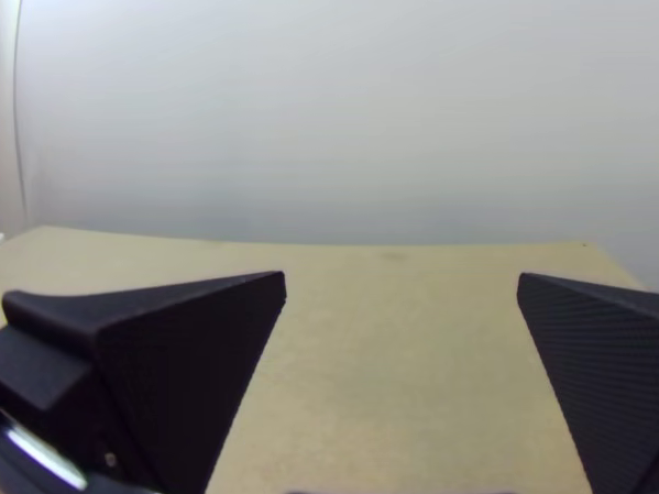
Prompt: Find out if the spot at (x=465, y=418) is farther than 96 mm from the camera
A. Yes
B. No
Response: A

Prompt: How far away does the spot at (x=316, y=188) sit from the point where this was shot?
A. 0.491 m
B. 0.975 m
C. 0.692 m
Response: C

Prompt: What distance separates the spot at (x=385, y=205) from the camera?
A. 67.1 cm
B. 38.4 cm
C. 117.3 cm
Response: A

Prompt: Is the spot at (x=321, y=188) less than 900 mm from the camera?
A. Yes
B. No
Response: A

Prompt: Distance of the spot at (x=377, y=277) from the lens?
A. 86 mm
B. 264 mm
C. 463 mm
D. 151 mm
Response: C

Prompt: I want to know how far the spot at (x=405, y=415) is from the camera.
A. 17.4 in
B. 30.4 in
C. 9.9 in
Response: C

